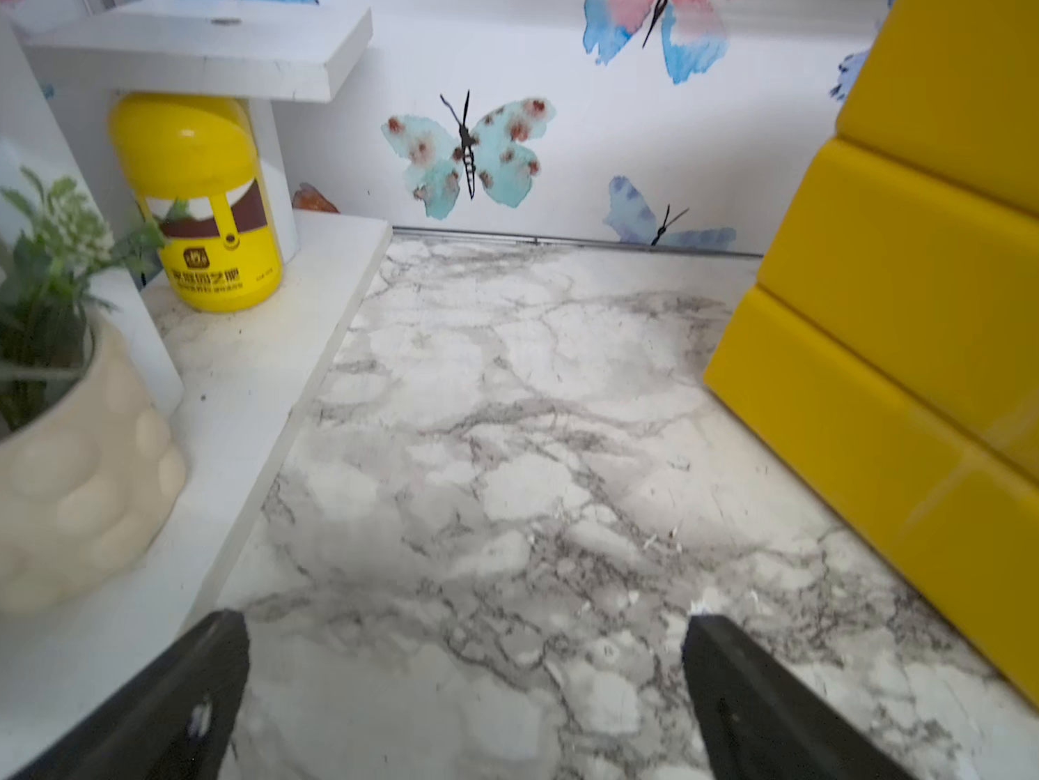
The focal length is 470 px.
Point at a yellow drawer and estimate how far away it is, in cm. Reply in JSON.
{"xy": [971, 514], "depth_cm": 19.2}
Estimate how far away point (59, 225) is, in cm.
18.0
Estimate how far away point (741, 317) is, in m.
0.268
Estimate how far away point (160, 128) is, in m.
0.248
